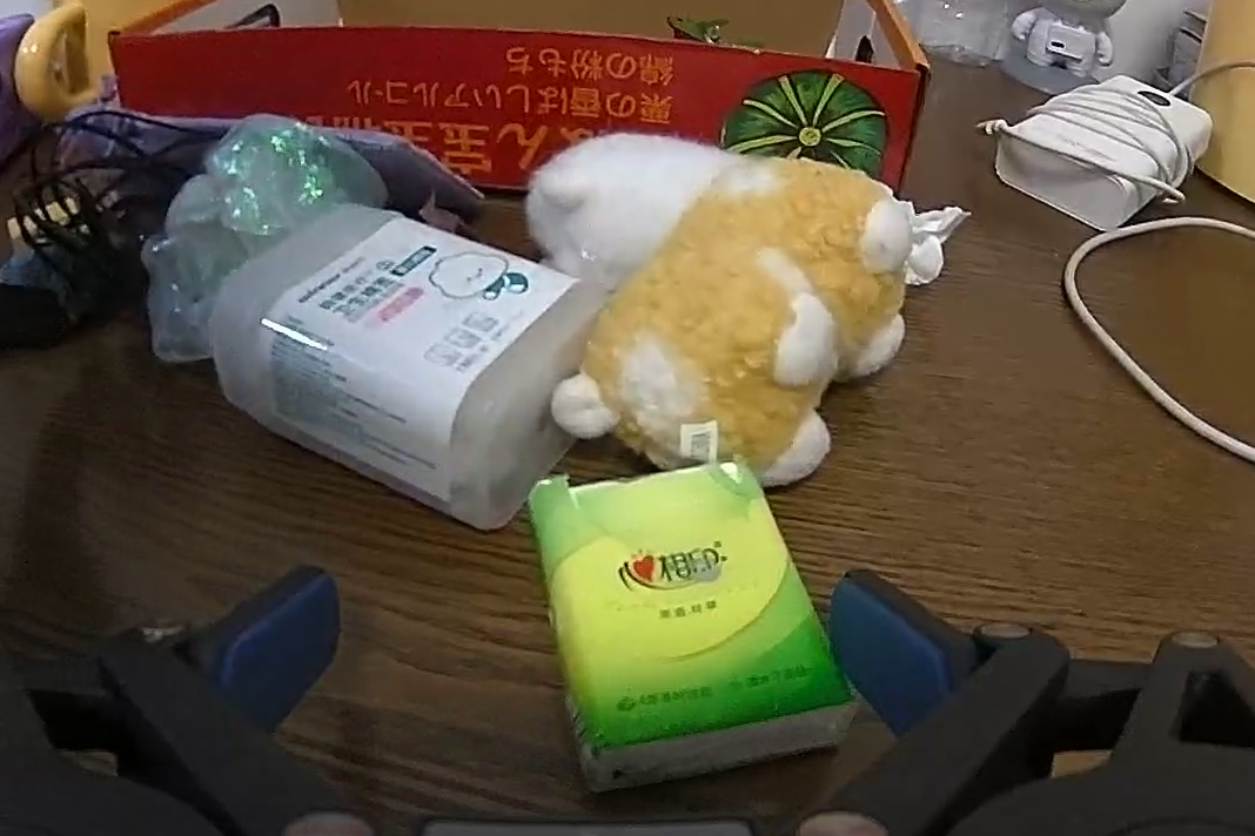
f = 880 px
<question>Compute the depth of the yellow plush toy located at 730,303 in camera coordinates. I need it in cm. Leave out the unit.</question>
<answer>18.7</answer>
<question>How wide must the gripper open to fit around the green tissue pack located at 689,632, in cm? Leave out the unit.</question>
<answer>4.8</answer>
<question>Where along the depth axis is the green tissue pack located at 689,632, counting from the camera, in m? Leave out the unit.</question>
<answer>0.152</answer>
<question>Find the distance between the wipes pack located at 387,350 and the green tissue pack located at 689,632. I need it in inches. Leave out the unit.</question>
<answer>3.4</answer>
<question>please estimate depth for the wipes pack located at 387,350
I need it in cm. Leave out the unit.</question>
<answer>18.4</answer>
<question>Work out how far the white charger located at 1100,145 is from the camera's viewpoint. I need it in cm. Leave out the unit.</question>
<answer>33.9</answer>
